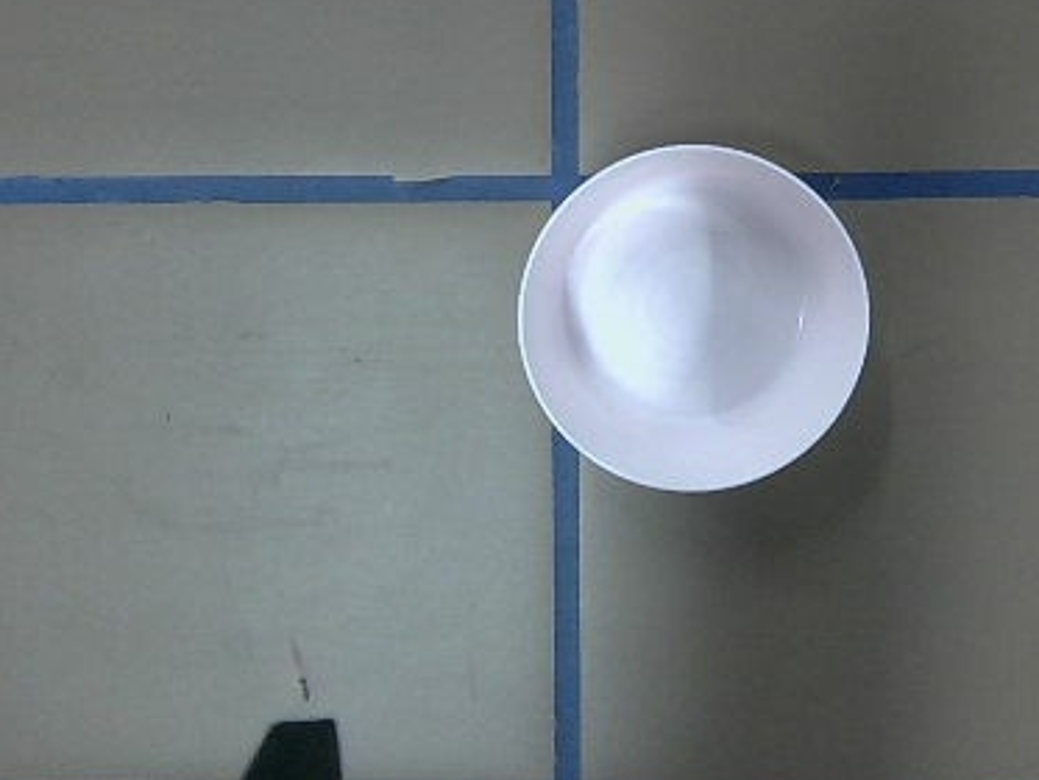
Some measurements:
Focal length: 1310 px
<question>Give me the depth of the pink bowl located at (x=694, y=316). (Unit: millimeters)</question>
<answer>~476 mm</answer>
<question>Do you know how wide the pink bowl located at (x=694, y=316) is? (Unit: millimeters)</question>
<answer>~119 mm</answer>
